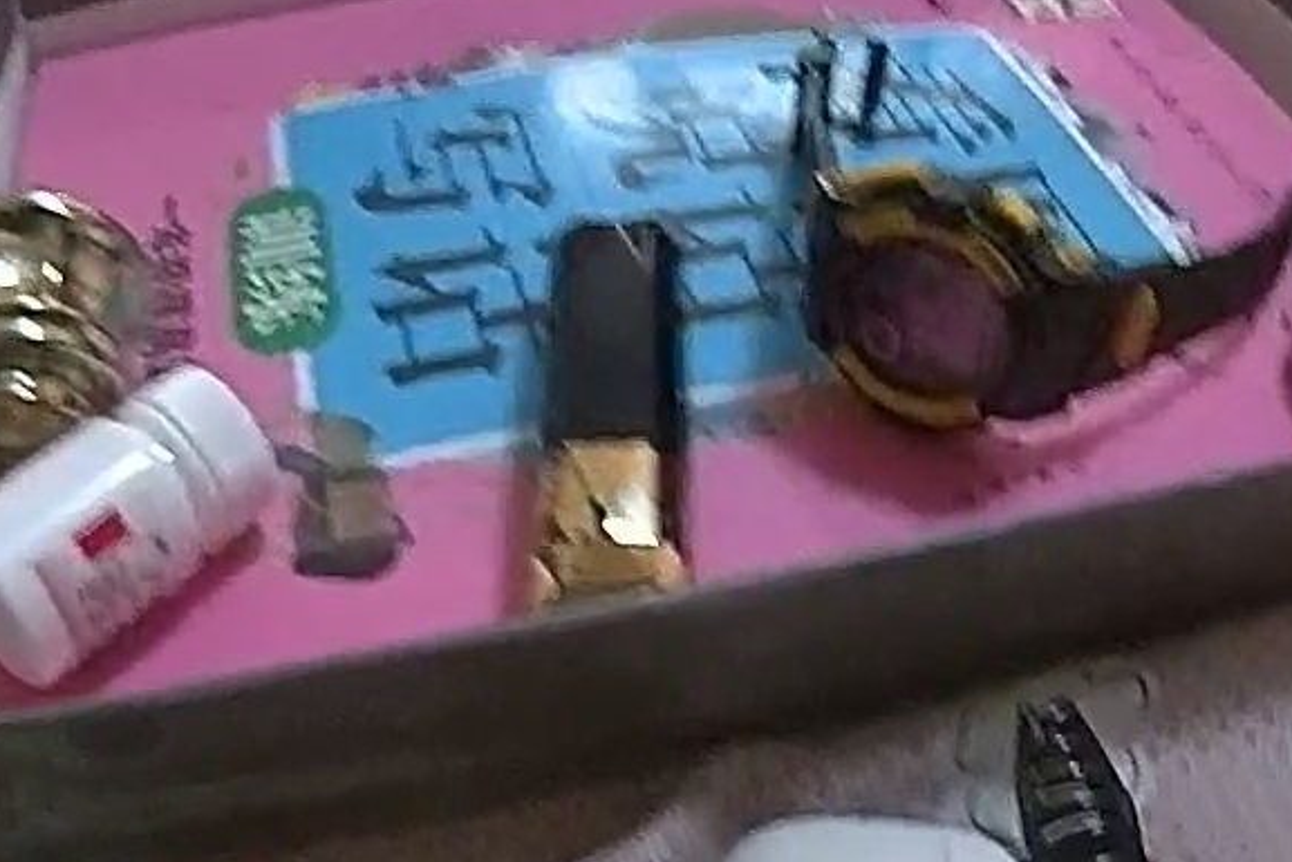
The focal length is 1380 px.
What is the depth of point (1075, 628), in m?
0.196
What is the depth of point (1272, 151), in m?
0.291
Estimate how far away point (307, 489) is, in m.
0.207
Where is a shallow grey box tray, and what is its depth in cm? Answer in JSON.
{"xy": [444, 724], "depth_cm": 16.5}
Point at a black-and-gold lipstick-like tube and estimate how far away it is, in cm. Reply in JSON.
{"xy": [619, 330], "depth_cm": 20.3}
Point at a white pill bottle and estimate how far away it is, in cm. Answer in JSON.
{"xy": [97, 531], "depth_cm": 17.0}
